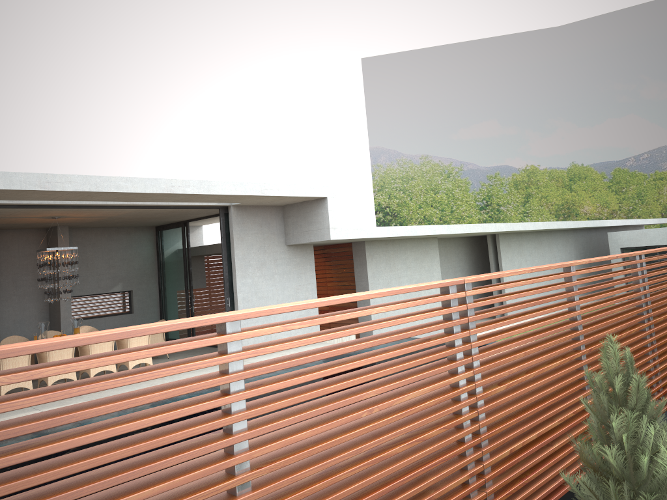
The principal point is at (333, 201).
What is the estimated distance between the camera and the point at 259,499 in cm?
263

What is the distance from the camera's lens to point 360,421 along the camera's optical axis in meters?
3.13

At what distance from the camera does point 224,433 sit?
8.28ft

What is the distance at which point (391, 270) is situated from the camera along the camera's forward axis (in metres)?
15.8

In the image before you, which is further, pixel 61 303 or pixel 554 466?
pixel 61 303

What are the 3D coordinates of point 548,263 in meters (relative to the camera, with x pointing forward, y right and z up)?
(22.59, 8.42, -2.42)

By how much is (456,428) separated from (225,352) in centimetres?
190

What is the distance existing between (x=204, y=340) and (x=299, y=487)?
913 millimetres

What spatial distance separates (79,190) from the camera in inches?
341

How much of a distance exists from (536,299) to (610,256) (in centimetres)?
166

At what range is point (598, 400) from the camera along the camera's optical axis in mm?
3592

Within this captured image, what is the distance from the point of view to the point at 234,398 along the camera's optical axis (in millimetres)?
2483

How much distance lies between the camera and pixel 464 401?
12.1 feet

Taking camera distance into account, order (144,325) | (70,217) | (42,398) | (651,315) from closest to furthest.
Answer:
(42,398)
(144,325)
(651,315)
(70,217)

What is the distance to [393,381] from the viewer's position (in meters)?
3.28

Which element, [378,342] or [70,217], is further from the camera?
[70,217]

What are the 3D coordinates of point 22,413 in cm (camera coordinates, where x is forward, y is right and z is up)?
(875, -473, -322)

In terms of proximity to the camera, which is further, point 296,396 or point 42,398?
point 296,396

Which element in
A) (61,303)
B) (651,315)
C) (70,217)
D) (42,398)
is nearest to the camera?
(42,398)

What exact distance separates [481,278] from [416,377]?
0.96m

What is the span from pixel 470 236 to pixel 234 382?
1990 cm

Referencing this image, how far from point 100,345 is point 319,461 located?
361 inches

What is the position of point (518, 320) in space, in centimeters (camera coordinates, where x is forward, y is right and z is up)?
(428, 137, -88)
